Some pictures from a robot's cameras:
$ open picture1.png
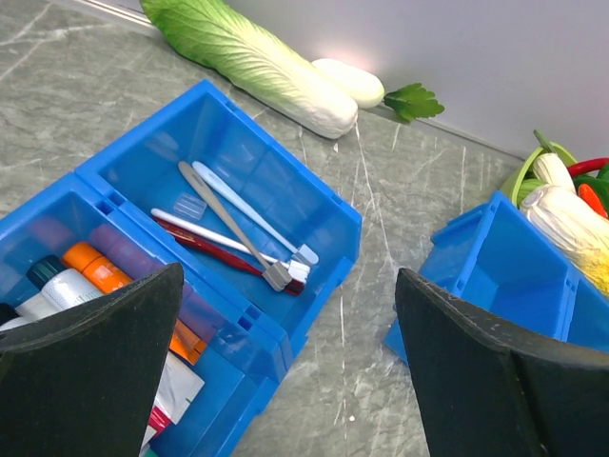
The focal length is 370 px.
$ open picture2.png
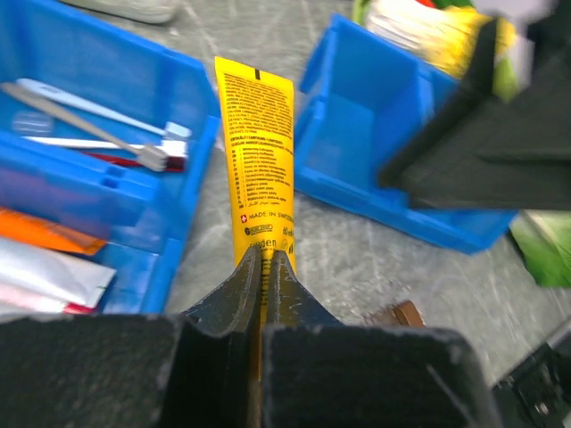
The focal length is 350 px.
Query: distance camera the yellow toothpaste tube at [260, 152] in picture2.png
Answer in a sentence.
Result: Along the camera's viewing axis, the yellow toothpaste tube at [260, 152] in picture2.png is 15.8 centimetres out.
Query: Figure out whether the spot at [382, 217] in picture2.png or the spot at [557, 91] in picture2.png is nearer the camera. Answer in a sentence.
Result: Comparing the spot at [557, 91] in picture2.png with the spot at [382, 217] in picture2.png, the nearer to the camera is the spot at [557, 91] in picture2.png.
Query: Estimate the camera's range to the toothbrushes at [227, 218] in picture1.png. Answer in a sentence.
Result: The toothbrushes at [227, 218] in picture1.png is at a depth of 41.7 centimetres.
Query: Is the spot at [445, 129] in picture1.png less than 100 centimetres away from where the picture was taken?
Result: Yep
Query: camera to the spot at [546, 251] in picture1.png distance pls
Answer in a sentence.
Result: The distance from the camera to the spot at [546, 251] in picture1.png comes out to 49.5 centimetres.
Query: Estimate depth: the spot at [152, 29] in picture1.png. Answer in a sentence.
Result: The spot at [152, 29] in picture1.png has a depth from the camera of 48.6 centimetres.
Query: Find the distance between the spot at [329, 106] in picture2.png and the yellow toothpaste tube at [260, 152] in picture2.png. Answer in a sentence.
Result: The spot at [329, 106] in picture2.png and the yellow toothpaste tube at [260, 152] in picture2.png are 43.0 centimetres apart.
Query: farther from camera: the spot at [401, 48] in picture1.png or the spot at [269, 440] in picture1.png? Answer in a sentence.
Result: Checking the spot at [401, 48] in picture1.png against the spot at [269, 440] in picture1.png, the farther from the camera turns out to be the spot at [401, 48] in picture1.png.
